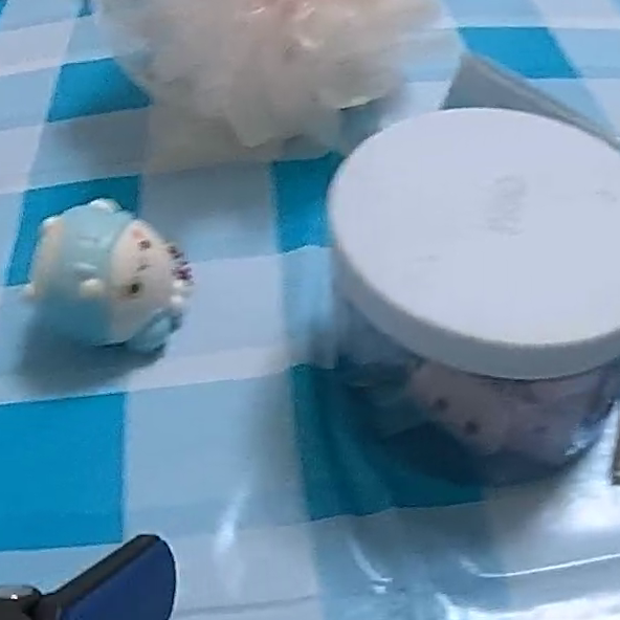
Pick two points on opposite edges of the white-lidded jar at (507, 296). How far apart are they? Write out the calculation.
Physical size ≈ 11.5 cm
Opposite edges: (494, 109), (520, 477)
Size in pixels = √((520 − 494)² + (477 − 109)²) = 369 px
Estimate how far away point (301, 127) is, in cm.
29.3
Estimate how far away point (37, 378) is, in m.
0.250
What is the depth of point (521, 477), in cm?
23.6
